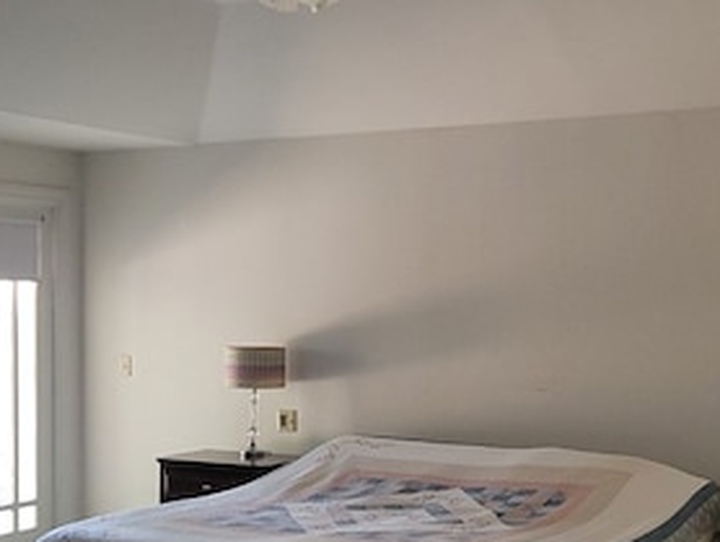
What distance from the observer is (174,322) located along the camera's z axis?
665 centimetres

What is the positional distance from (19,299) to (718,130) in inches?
149

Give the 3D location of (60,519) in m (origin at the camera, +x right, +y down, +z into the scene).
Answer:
(-1.70, 1.42, 6.81)

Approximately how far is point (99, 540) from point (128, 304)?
2.77 meters

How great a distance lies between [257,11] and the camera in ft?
18.4

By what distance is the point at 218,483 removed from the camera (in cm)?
576

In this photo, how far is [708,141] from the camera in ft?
16.6

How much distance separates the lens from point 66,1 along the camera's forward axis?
5027 millimetres

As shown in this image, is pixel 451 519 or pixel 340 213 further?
pixel 340 213

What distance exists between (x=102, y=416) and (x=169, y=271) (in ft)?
3.14

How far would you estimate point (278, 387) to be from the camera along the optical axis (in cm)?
600

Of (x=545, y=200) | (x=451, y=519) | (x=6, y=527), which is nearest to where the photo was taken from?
(x=451, y=519)

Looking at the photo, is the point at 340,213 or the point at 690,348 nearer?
the point at 690,348

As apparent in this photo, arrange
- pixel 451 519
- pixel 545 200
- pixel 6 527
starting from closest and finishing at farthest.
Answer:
pixel 451 519 → pixel 545 200 → pixel 6 527

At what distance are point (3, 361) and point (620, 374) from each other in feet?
10.8

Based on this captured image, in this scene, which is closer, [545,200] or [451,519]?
[451,519]

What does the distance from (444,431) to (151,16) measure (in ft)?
7.66

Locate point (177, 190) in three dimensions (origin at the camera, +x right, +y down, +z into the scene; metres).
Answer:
(-0.99, -0.43, 6.65)

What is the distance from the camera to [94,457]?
692cm

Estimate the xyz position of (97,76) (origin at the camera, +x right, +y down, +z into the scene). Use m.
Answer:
(-1.19, -0.88, 5.58)

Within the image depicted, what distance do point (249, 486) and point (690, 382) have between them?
1.97 meters

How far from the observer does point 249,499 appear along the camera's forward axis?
5008mm

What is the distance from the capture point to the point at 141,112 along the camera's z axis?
6.00 m
